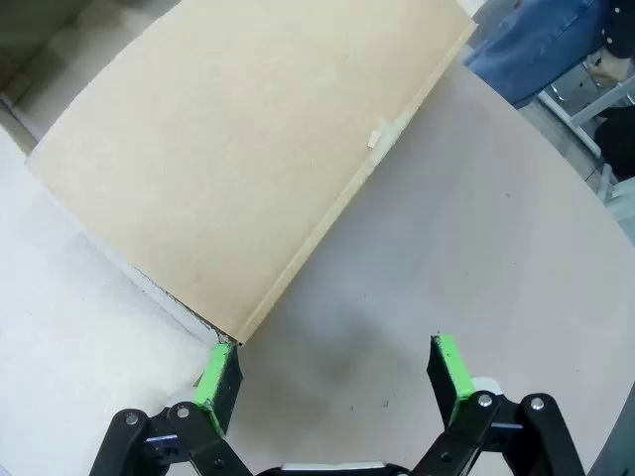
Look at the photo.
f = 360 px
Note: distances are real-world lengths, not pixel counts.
distance between the spot at pixel (458,172) and the spot at pixel (543,229): 10 centimeters
measured distance the spot at pixel (261,418) to the spot at pixel (311,322): 8 centimeters
the spot at pixel (421,210) distance from the spot at pixel (119,286): 22 centimeters
farthest of the spot at pixel (543,229) and the spot at pixel (311,322): The spot at pixel (543,229)
